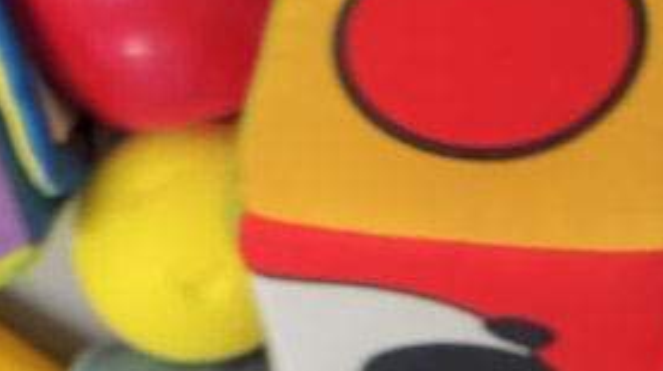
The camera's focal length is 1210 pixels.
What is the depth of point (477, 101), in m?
0.20
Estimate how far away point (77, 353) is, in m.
0.33
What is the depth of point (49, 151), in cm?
25.1
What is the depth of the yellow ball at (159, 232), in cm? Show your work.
Real size ~ 5.3 cm
Opposite edges: (146, 136), (177, 359)
Size in the image = sqrt((177 - 146)**2 + (359 - 136)**2) = 225 px
Depth = focal length * real size / size in the image = 1210 * 5.3 / 225 = 28.5 cm
